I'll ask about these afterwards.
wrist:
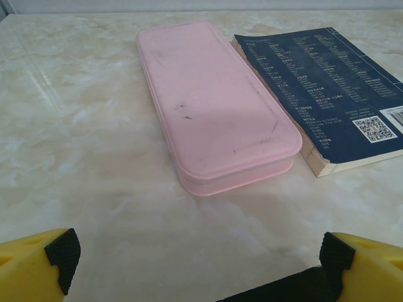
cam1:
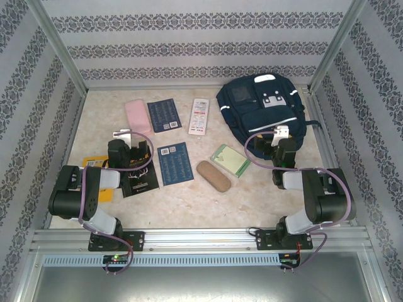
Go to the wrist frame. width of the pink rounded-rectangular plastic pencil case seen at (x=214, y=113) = 89 mm
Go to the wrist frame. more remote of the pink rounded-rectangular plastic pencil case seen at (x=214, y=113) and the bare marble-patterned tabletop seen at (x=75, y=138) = The bare marble-patterned tabletop
